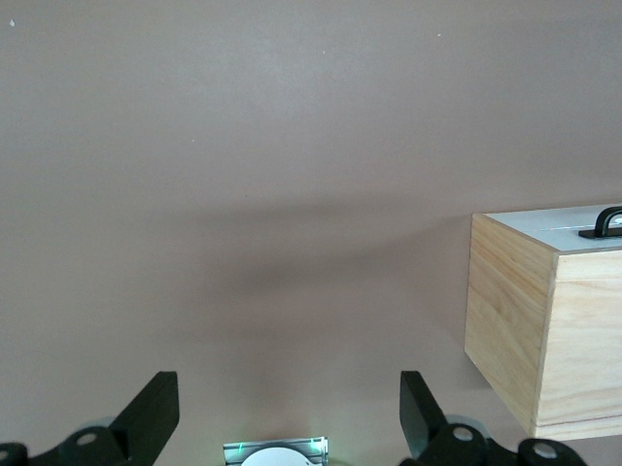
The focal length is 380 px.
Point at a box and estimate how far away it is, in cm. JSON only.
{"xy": [542, 339], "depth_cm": 44.2}
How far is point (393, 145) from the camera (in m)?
0.56
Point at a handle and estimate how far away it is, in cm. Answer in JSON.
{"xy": [601, 230], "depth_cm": 44.6}
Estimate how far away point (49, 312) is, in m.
0.60
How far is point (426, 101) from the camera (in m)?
0.54
